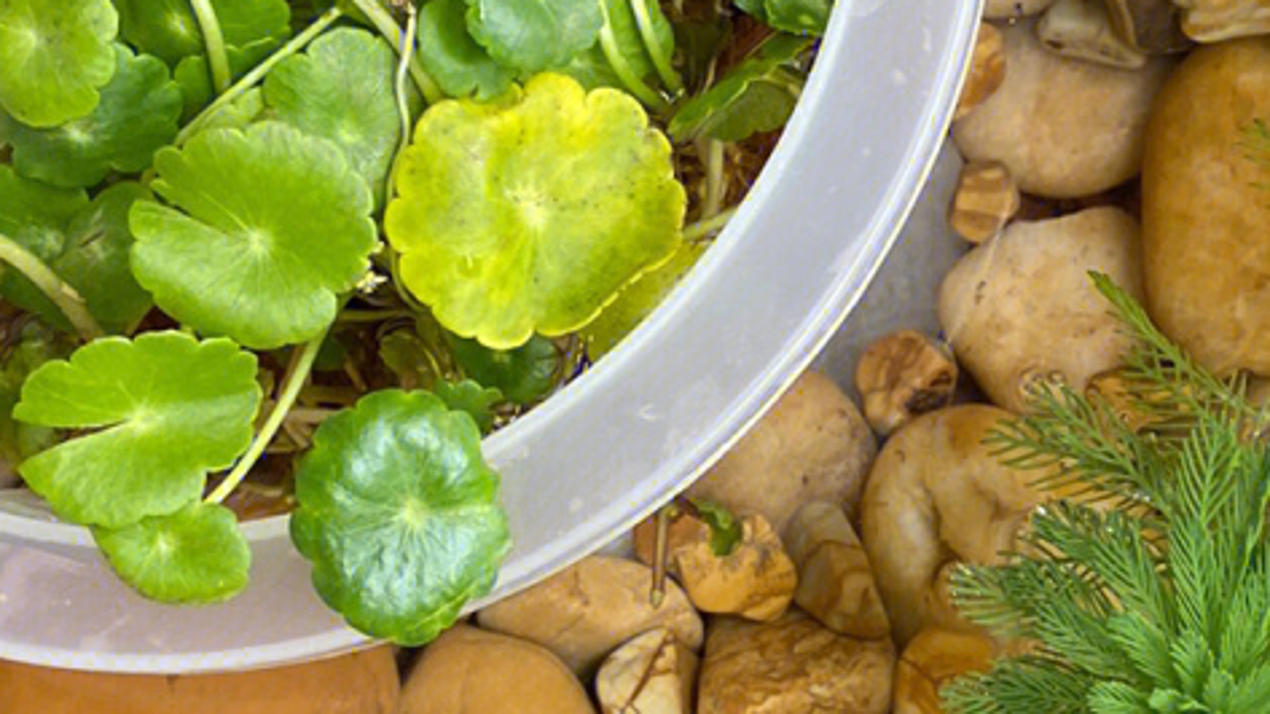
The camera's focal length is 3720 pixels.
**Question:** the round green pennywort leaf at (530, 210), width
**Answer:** 28 mm

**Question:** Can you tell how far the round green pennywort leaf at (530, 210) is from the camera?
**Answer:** 351 mm

